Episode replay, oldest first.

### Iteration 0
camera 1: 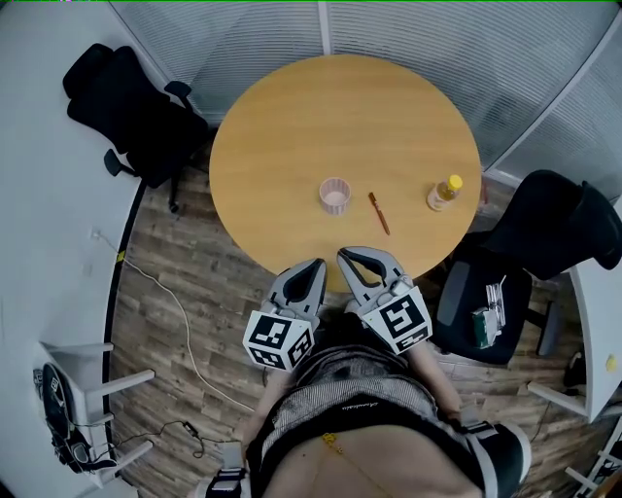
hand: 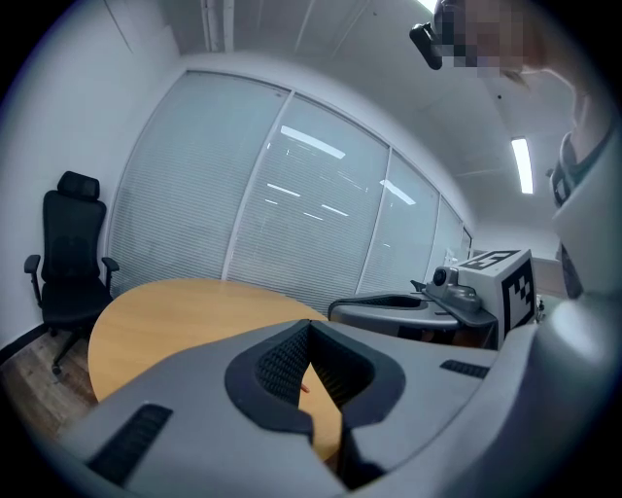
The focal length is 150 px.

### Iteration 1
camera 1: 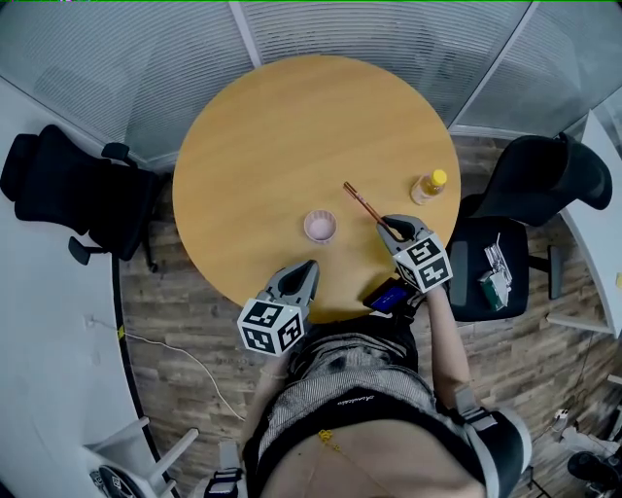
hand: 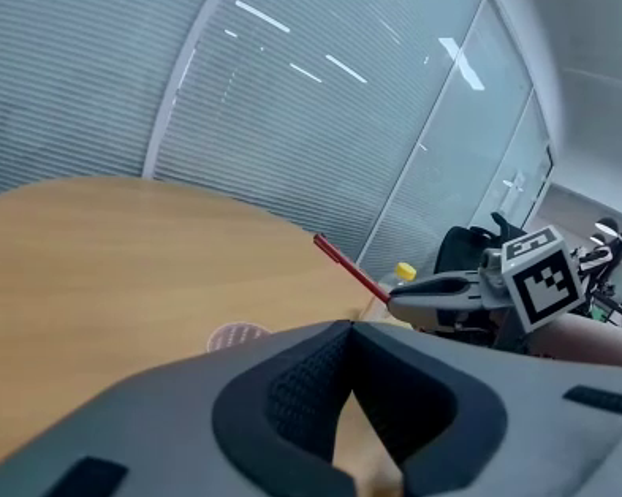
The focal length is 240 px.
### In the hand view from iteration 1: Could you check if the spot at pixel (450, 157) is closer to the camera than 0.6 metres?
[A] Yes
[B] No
[B]

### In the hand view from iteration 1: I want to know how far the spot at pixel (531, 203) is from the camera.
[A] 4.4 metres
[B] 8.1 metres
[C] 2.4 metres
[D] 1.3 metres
[C]

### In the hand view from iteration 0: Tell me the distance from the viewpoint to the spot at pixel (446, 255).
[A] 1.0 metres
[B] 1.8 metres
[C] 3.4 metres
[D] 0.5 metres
[B]

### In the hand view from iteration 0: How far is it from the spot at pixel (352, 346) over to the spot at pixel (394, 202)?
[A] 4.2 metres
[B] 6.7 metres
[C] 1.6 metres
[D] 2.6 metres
[C]

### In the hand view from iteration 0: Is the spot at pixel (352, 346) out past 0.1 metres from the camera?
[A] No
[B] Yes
[A]

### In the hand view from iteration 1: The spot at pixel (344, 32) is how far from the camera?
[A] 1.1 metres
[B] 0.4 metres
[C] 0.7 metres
[C]

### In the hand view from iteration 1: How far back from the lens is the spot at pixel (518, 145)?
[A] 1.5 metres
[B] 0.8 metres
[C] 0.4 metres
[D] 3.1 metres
[A]

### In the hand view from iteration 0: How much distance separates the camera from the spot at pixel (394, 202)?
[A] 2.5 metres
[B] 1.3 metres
[B]

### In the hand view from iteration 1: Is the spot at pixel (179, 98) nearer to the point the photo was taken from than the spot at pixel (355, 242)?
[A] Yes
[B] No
[A]

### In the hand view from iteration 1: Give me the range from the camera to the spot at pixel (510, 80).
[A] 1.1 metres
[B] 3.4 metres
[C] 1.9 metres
[A]

